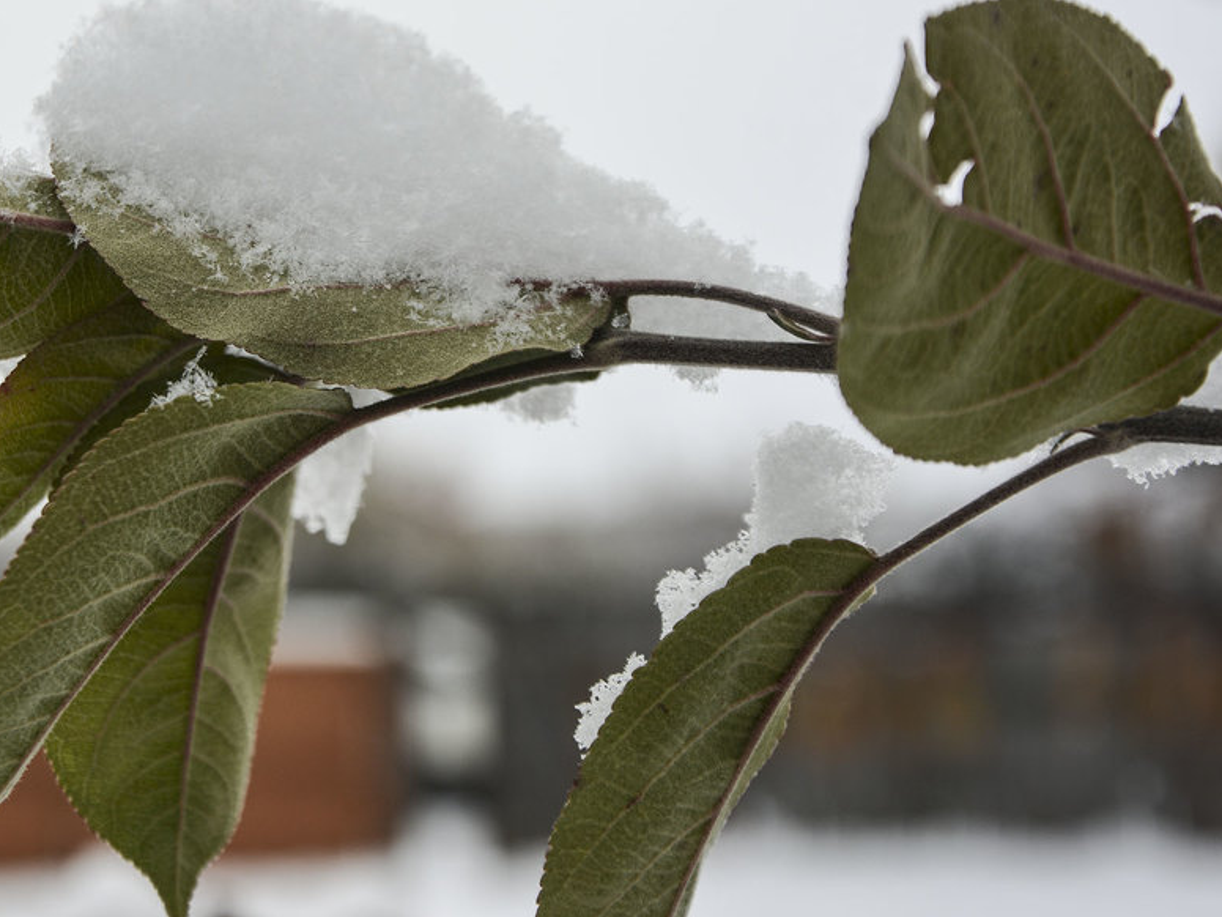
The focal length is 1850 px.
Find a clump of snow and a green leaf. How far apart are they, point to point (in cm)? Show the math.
Clump of snow: pixel (356, 156), depth ≈ 25.6 cm
Green leaf: pixel (318, 312), depth ≈ 24.0 cm
Gap in the image plane ≈ 2.2 cm
Depth gap = 25.6 - 24.0 = 1.6 cm
Distance = sqrt(gap in the image plane^2 + depth gap^2) = sqrt(2.2^2 + 1.6^2) = 2.7 cm
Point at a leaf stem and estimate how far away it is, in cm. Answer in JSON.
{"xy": [728, 298], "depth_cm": 24.4}
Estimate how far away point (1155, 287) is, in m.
0.218
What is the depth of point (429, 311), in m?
0.238
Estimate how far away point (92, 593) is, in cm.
25.4
